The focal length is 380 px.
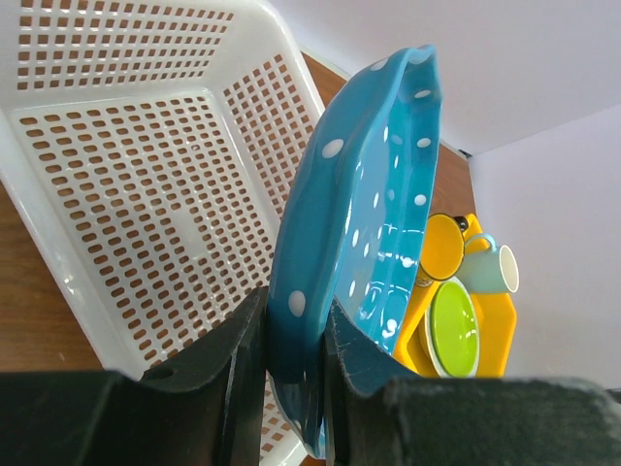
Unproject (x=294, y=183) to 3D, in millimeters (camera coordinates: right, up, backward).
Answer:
(-7, 16, -116)

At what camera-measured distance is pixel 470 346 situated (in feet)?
2.07

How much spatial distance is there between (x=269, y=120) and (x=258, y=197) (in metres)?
0.08

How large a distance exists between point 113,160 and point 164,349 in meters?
0.16

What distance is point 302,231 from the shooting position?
0.11 m

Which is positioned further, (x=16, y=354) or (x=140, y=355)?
(x=140, y=355)

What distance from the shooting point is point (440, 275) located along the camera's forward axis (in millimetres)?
498

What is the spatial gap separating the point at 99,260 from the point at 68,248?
4.24 inches

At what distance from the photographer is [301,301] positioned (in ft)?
0.35

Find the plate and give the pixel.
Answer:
(359, 215)

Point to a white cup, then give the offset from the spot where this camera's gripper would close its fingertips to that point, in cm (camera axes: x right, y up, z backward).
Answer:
(495,273), offset (31.0, -3.8, -48.7)

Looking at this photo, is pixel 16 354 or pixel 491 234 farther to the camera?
pixel 491 234

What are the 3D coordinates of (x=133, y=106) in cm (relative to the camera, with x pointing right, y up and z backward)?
(-16.5, 11.7, -33.8)

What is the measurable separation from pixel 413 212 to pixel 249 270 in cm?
19.8

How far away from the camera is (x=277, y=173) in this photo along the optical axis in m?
0.40

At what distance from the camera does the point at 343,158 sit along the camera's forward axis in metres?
0.11

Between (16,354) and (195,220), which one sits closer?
(16,354)

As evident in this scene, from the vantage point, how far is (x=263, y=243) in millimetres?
408

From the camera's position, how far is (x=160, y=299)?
12.50 inches
